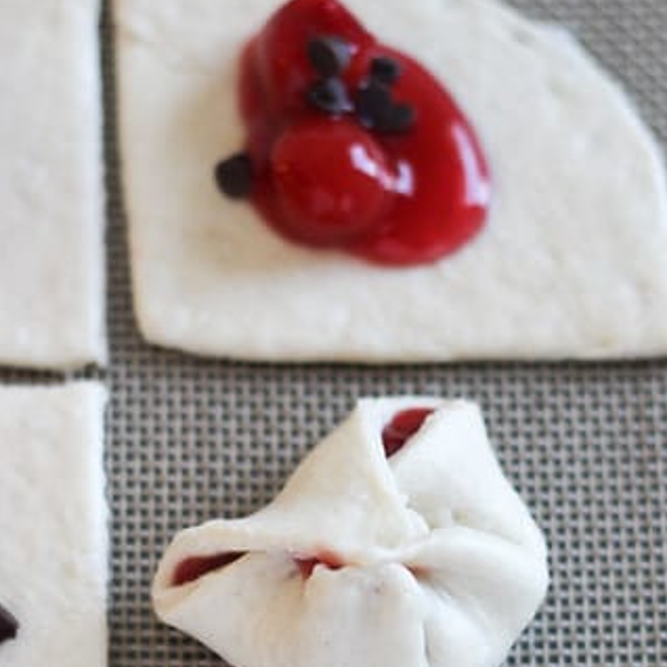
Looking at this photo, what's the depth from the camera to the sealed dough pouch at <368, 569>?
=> 28.5 cm.
